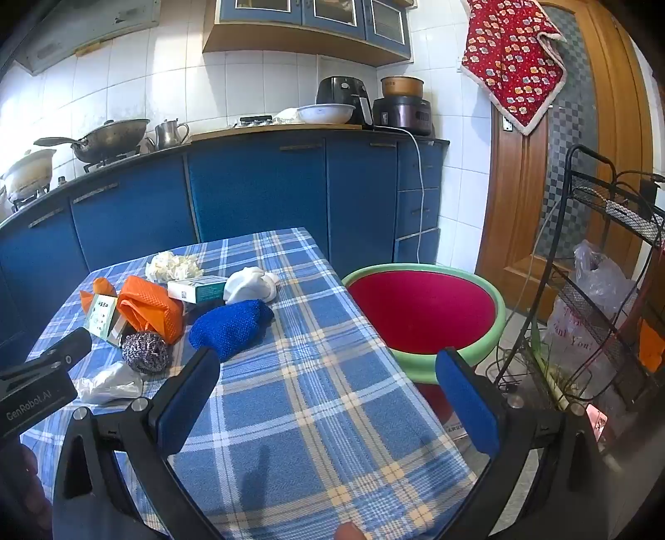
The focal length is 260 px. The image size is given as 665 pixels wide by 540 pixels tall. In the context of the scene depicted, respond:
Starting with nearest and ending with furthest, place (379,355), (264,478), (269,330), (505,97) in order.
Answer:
1. (264,478)
2. (379,355)
3. (269,330)
4. (505,97)

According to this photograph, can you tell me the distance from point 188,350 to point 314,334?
13.9 centimetres

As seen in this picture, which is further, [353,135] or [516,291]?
[516,291]

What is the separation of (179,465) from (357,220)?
39.28 inches

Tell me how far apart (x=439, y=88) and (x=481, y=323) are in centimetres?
135.1

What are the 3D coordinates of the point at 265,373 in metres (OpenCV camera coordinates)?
(-0.057, 0.088, 0.210)

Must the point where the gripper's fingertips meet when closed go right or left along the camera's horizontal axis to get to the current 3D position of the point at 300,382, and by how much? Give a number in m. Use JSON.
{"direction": "left", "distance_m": 0.026}

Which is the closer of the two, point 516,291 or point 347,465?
point 347,465

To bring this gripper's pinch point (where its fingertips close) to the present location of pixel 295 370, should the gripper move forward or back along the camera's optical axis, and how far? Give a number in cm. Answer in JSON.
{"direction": "forward", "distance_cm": 8.3}

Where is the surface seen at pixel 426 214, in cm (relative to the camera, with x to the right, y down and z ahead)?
(52.5, -32.7, 129.2)

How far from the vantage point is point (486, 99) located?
85.7 cm

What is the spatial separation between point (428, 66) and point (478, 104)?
38.8cm

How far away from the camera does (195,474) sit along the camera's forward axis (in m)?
0.12

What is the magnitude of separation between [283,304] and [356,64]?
5.420 ft

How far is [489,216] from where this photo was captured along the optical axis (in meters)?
1.06

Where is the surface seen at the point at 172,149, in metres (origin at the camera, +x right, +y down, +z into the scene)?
(-0.426, -0.338, 0.533)

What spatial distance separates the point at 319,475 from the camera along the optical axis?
0.13 metres

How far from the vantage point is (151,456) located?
3.9 cm

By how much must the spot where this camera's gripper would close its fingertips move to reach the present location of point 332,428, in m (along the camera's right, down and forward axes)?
(0.001, 0.075, 0.032)

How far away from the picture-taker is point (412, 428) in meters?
0.15

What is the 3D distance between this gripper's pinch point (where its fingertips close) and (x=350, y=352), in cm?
10.9

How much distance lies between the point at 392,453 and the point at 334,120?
0.94 m

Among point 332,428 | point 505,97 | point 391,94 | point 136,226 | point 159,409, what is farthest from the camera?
point 391,94

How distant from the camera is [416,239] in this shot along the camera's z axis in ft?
4.29

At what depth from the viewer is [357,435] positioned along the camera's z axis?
15.5cm

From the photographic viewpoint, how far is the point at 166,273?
0.35 metres

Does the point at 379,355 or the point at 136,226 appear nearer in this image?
the point at 379,355
